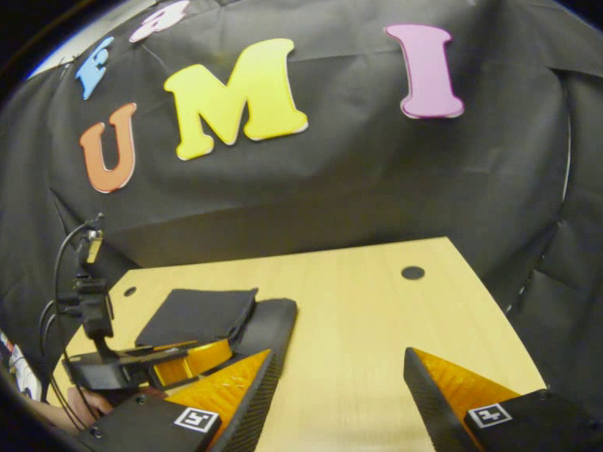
Ranking the folded jeans at 203,318 and the table at 352,340 by distance from the camera, which comes out farther?
=> The folded jeans, I'd say.
Tell me the distance between the table at 352,340 and the spot at 168,367. (in meters)
=> Close to 0.309 m.
Need the closer of the spot at 332,230 and the spot at 341,146 to the camera.
=> The spot at 341,146 is nearer.
distance from camera to the spot at 410,406, in meters?
=> Close to 0.239 m.
What's the distance between the folded jeans at 203,318 and the spot at 342,178, in meters?
=> Close to 0.477 m.
hey which is further back, the spot at 342,178 or the spot at 319,423
=> The spot at 342,178 sits farther back.
Report the depth value at the spot at 168,367. (in meters)
=> It's 0.182 m away.
How far off is the spot at 513,297 from whoever took this picture, in meters?
=> Around 0.737 m.
